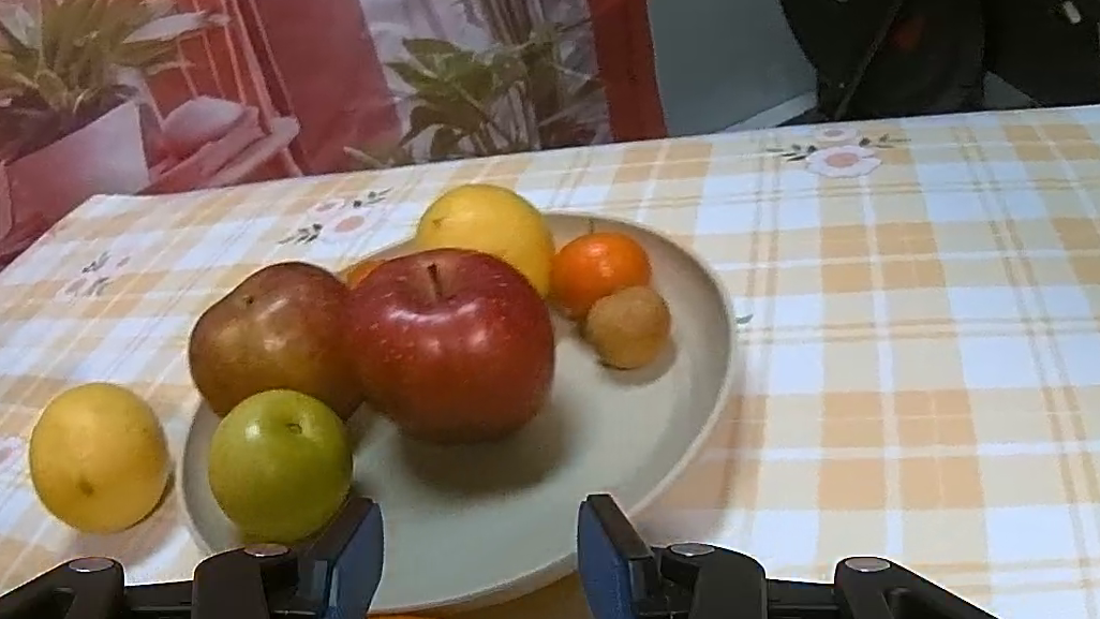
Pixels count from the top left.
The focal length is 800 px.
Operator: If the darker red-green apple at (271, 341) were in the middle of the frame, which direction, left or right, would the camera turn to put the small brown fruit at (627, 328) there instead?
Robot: right
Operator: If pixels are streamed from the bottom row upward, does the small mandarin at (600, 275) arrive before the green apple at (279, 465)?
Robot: no
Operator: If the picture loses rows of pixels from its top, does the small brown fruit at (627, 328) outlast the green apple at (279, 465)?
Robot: no
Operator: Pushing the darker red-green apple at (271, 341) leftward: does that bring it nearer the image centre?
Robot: no
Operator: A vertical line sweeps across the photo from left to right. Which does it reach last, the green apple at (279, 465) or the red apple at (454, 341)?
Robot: the red apple
